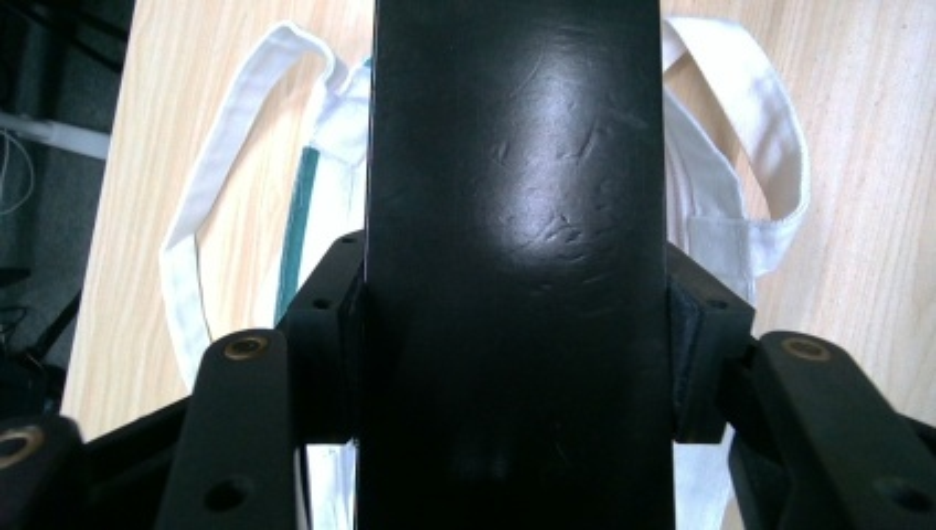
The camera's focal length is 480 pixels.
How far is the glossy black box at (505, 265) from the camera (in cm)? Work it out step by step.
True size ≈ 5.3 cm
Opposite edges: (367, 265), (663, 265)
Size in pixels = 663 − 367 = 296 px
Distance = focal length × true size ÷ size in pixels = 480 × 5.3 ÷ 296 = 8.6 cm
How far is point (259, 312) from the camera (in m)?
0.33
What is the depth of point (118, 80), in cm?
128.1
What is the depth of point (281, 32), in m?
0.27
